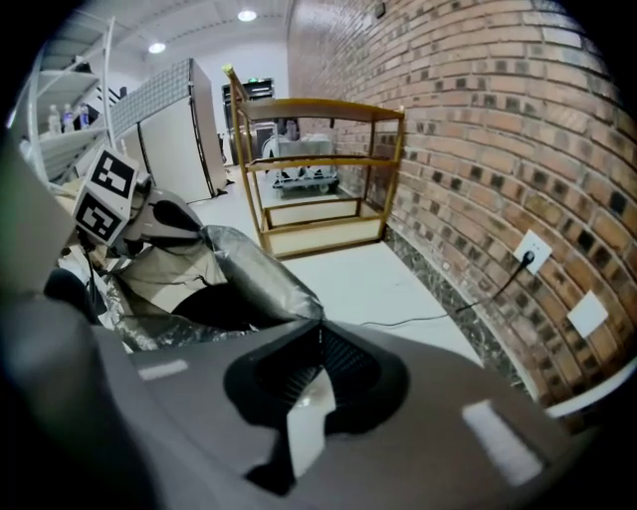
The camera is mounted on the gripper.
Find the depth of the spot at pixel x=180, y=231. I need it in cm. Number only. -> 17.5
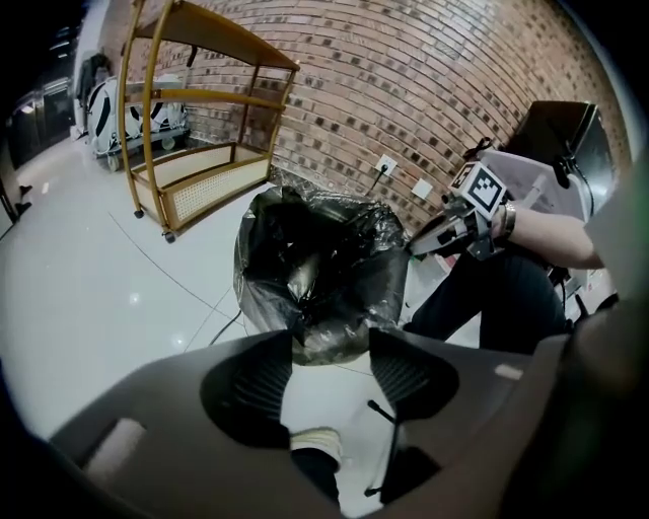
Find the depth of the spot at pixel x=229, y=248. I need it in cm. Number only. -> 49.0
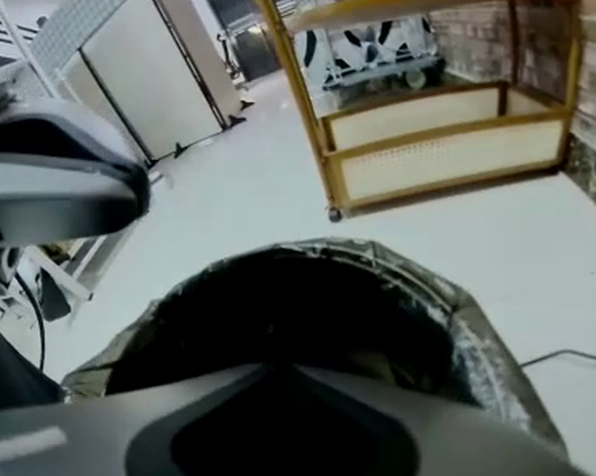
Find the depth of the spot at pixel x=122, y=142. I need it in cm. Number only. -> 8.7
